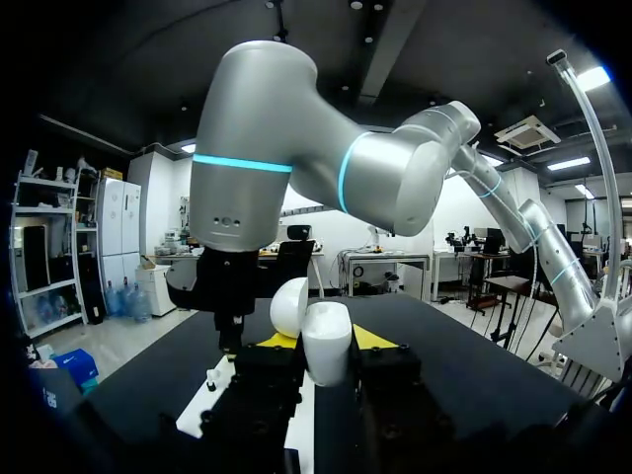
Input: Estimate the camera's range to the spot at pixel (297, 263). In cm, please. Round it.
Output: Maybe 209 cm.
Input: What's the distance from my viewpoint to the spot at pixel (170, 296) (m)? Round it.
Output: Around 0.18 m.
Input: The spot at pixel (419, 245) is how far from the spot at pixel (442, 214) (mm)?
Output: My estimate is 860 mm.
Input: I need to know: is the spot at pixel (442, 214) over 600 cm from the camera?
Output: No
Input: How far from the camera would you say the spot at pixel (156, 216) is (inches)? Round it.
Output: I'd say 102 in.
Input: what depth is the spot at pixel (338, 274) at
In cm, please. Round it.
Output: I'd estimate 315 cm.
